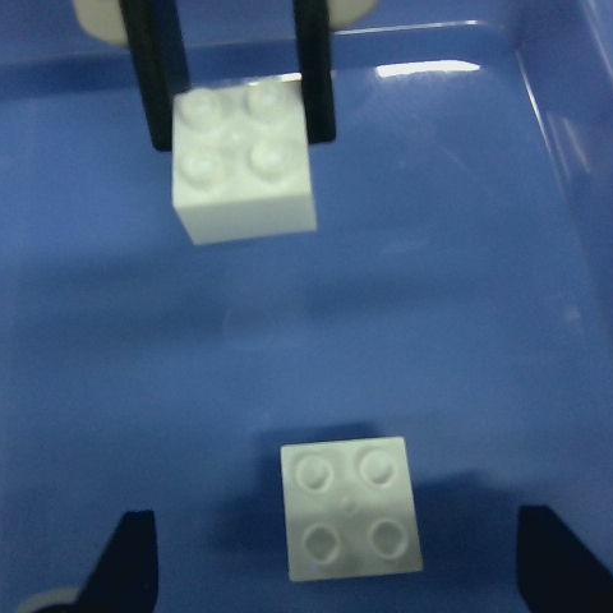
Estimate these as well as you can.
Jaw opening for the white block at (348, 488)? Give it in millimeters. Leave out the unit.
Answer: 31
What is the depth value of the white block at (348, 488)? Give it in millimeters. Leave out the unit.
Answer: 144
